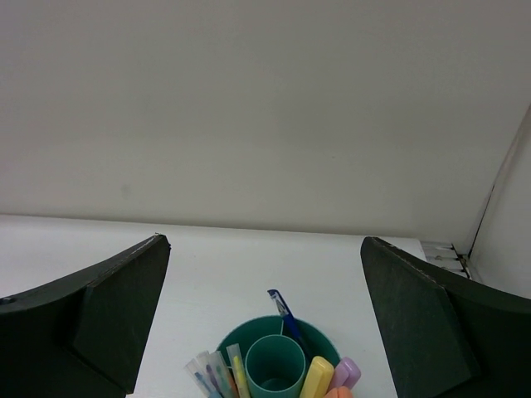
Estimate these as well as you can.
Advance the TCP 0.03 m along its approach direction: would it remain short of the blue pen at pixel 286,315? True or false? True
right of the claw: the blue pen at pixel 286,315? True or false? True
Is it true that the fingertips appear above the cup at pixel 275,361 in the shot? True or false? True.
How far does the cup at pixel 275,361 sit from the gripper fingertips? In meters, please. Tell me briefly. 0.29 m from the fingertips.
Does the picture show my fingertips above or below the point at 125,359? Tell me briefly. In the picture, the fingertips are above the point at 125,359.
